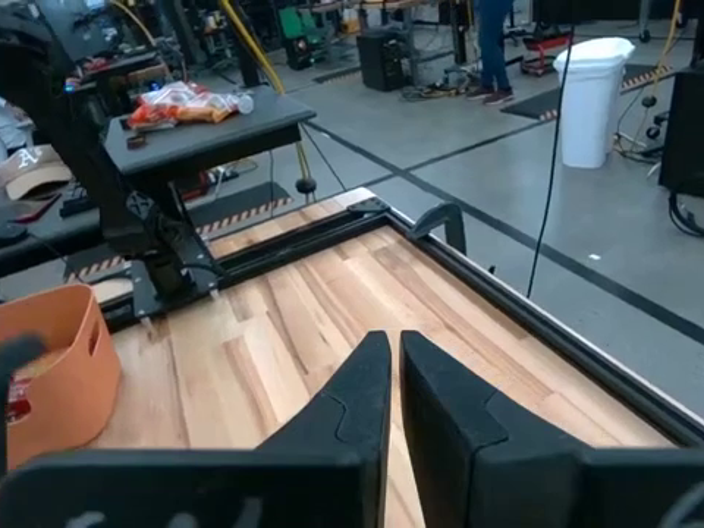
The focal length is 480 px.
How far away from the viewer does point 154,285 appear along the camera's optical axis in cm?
72.8

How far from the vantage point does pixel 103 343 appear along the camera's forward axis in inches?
22.46

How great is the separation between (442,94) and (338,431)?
5.18 metres

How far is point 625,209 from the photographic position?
93.47 inches

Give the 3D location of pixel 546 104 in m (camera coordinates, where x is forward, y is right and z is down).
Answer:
(3.945, 1.625, -1.330)

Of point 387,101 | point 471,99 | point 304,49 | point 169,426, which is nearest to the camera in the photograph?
point 169,426

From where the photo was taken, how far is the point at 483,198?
276.9cm

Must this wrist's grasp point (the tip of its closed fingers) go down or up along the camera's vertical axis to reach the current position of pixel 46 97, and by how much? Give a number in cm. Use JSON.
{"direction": "up", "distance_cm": 19.9}

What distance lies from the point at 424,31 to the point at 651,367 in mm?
5313

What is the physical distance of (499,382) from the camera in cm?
49.5

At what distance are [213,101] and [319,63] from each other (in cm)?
583.2

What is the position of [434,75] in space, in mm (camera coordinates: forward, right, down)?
(5287, 925, -2104)

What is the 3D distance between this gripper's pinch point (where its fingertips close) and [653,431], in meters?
0.42

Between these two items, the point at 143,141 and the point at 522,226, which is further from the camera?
the point at 522,226

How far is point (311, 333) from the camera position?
0.62m

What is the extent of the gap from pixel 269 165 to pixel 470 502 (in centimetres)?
383.2

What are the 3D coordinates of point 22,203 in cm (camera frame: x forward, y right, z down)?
(114.2, -80.0, -14.8)

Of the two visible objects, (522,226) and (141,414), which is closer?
(141,414)

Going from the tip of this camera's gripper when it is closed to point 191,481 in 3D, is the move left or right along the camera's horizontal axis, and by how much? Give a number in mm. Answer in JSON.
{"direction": "left", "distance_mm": 22}

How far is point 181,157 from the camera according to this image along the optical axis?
97.6cm

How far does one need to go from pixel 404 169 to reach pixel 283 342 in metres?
2.88

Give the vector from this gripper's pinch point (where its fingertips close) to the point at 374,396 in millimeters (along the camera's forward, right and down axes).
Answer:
(-37, -7, 1)

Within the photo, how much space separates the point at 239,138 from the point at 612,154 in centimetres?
271.4

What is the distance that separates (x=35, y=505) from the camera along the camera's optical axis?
0.116ft

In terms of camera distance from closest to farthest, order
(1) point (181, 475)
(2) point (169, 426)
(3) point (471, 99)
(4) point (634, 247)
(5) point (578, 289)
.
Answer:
(1) point (181, 475) → (2) point (169, 426) → (5) point (578, 289) → (4) point (634, 247) → (3) point (471, 99)

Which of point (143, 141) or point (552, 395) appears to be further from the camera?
point (143, 141)

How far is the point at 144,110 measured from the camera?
1179 millimetres
